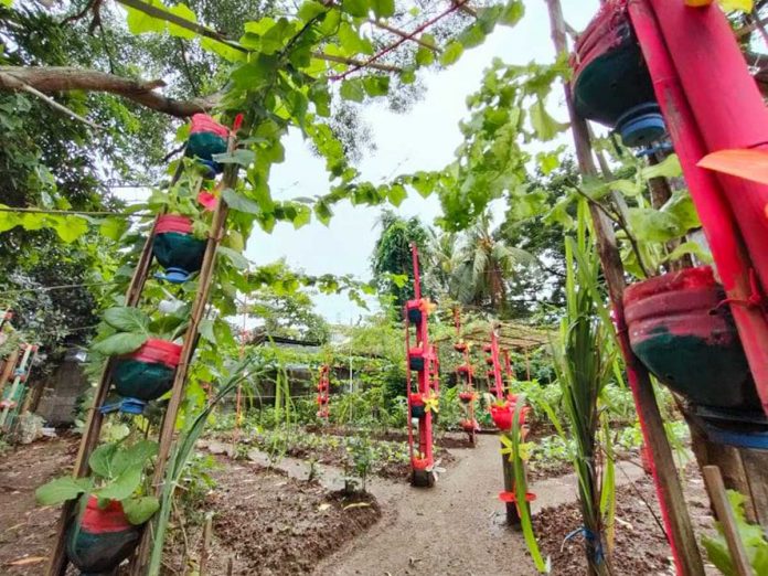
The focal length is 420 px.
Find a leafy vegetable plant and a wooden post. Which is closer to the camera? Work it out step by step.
Leafy vegetable plant: pixel (109, 480), depth ≈ 115.2 cm
Wooden post: pixel (726, 520), depth ≈ 71.2 cm
Comparison: 71.2 < 115.2
Answer: wooden post
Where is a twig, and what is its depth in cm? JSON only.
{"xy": [59, 106], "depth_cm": 192.4}
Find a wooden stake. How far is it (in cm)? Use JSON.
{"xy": [96, 414], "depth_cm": 124.7}
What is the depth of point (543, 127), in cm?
108.4
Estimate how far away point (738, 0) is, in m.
0.876
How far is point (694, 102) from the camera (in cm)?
77.0
